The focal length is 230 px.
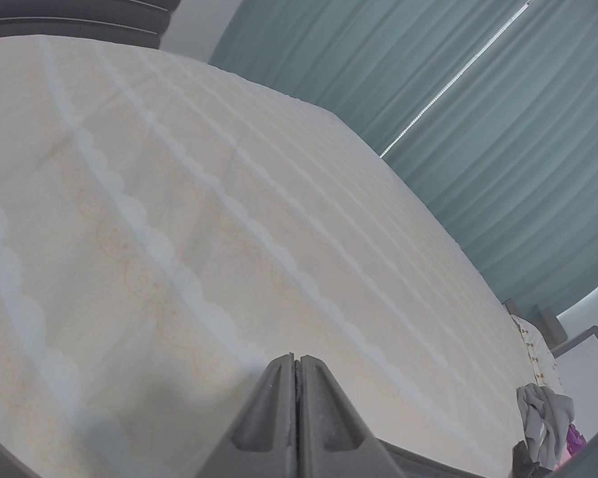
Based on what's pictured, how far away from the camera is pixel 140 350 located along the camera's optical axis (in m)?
0.087

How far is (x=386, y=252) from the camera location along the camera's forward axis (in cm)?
32.0

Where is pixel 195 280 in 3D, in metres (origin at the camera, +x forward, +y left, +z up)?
(0.127, 0.060, -0.024)

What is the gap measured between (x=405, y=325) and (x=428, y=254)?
0.303m

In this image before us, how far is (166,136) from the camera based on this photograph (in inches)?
7.47

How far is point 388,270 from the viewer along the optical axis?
289 millimetres

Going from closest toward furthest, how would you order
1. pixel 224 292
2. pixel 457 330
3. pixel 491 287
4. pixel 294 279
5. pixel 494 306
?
pixel 224 292
pixel 294 279
pixel 457 330
pixel 494 306
pixel 491 287

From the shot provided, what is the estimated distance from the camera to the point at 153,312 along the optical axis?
0.333 ft

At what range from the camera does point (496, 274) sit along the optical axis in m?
1.234

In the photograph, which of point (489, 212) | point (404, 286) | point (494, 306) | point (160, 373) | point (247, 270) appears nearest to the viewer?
point (160, 373)

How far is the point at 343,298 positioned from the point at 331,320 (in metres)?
0.031

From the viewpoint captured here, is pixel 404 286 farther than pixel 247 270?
Yes

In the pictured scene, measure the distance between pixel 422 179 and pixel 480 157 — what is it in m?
0.371

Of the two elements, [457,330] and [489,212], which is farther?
[489,212]

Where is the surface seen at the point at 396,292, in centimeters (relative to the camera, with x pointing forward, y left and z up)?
(26.8, -12.0, -6.5)

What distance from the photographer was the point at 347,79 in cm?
126.6

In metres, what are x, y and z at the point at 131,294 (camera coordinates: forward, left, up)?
(0.099, 0.083, -0.027)

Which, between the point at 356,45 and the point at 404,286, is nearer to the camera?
the point at 404,286

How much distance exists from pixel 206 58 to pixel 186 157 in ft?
7.108

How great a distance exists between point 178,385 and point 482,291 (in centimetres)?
102.4

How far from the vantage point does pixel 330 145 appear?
54.4 centimetres

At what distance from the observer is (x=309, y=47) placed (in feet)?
4.232

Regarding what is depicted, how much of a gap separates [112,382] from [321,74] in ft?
5.572
